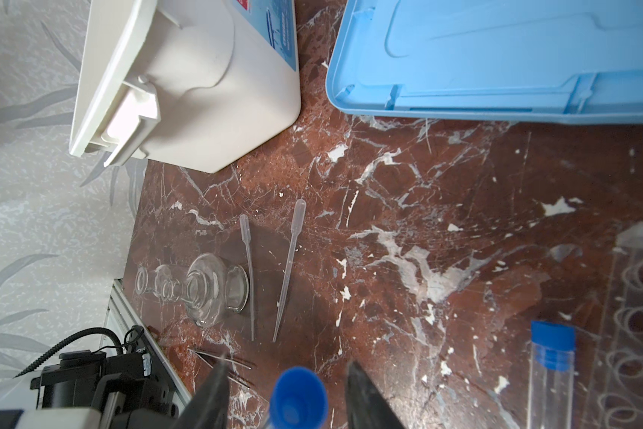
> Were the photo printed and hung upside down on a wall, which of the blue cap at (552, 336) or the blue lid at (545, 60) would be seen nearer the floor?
the blue lid
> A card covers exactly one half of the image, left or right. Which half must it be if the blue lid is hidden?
right
